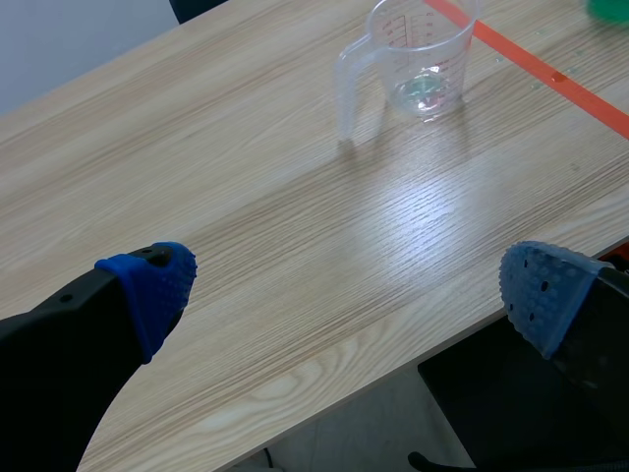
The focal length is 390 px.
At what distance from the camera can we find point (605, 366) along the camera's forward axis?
77 millimetres

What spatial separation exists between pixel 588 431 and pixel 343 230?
334 millimetres

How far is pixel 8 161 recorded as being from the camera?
0.51m

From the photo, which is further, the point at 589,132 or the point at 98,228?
the point at 98,228

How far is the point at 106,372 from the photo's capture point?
80mm

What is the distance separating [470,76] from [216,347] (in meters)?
0.36

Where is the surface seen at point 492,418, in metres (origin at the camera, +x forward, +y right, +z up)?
(0.432, 0.198, -0.198)

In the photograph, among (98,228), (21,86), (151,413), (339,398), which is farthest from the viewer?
(21,86)

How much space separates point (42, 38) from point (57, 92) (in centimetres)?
18.6

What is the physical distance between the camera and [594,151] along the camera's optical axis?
0.32 m

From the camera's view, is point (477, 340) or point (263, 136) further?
point (477, 340)

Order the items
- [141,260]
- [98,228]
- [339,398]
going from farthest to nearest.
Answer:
1. [98,228]
2. [339,398]
3. [141,260]

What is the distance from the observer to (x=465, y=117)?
0.37 meters

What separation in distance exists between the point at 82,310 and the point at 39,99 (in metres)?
0.66

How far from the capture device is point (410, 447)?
3.004 ft

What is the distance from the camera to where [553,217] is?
29.9cm

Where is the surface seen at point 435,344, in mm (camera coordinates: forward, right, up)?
(273, 84, -72)

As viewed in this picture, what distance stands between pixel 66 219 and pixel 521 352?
53.9 centimetres

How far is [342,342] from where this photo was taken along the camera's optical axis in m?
0.29

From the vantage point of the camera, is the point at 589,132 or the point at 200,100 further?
the point at 200,100

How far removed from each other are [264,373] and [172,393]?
0.08m

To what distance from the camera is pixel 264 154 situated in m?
0.41

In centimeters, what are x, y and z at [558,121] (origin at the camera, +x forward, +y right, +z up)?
(34.2, 21.6, 11.0)
